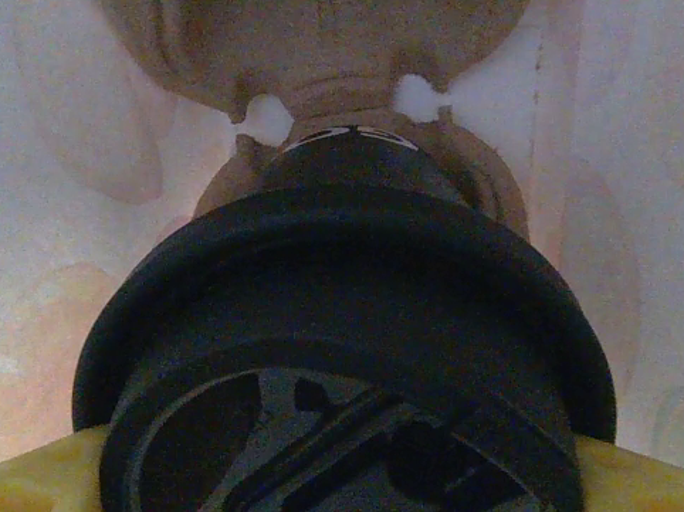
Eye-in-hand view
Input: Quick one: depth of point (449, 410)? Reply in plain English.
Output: The distance between the lens and point (449, 410) is 6.5 cm.
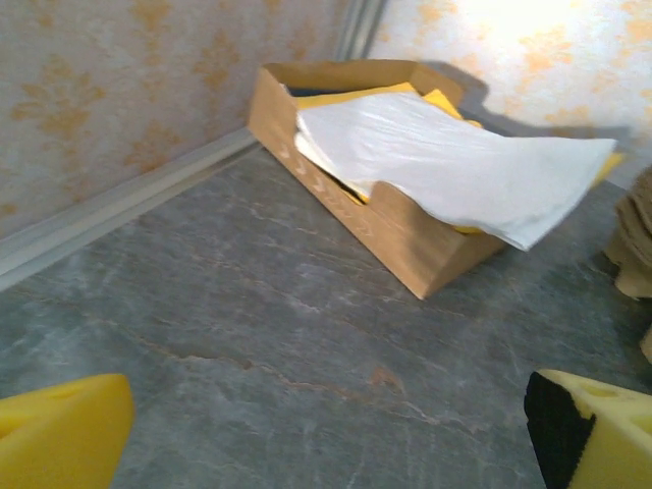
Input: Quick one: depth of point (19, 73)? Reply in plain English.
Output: The distance between the lens and point (19, 73) is 21.6 cm.
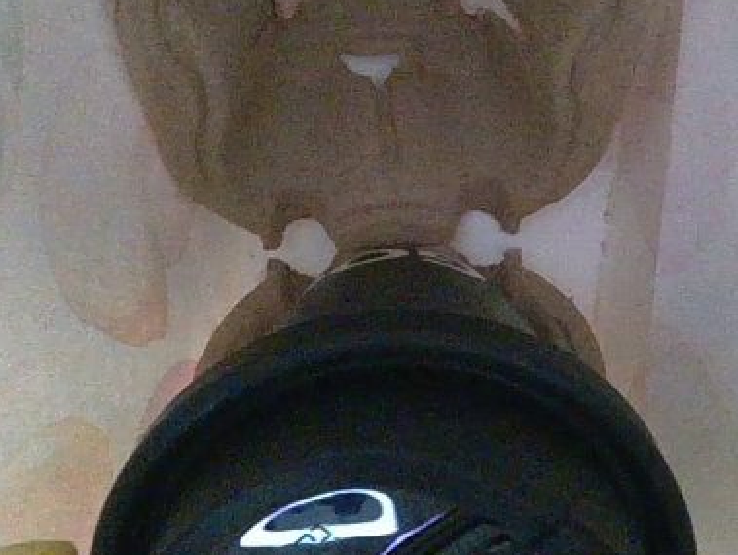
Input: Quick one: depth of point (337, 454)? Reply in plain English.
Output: The distance between the lens and point (337, 454) is 7.8 cm.
